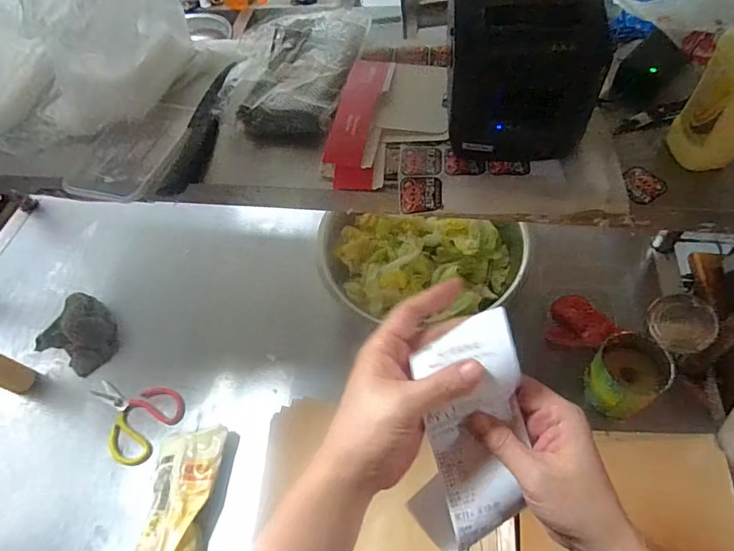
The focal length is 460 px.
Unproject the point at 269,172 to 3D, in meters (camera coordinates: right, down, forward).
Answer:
(-0.115, -0.124, 0.554)

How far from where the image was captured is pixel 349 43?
59.7 cm

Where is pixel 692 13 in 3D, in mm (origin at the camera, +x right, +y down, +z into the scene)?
(353, -283, 465)

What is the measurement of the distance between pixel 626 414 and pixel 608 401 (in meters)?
0.035

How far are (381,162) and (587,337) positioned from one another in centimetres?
53.3

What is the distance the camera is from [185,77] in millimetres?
640

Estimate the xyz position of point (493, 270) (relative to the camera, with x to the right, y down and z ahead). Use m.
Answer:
(0.244, -0.011, 0.858)

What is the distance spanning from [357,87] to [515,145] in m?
0.204

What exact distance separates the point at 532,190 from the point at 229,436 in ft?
2.016

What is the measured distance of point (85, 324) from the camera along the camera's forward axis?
921mm

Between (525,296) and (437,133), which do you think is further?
(525,296)

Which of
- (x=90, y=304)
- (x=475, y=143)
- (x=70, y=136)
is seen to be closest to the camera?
(x=475, y=143)

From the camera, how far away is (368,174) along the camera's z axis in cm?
48.9

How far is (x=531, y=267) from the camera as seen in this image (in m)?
0.831

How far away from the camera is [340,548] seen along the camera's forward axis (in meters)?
0.337

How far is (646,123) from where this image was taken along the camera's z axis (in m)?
0.484

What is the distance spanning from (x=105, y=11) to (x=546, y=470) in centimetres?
57.3

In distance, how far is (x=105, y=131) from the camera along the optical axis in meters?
0.594

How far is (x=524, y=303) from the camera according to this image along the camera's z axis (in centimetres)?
83.0

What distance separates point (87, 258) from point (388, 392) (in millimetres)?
973

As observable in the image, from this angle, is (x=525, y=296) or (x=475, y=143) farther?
(x=525, y=296)

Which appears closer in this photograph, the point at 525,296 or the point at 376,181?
the point at 376,181

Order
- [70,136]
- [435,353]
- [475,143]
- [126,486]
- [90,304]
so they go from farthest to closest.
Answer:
[90,304], [126,486], [70,136], [475,143], [435,353]
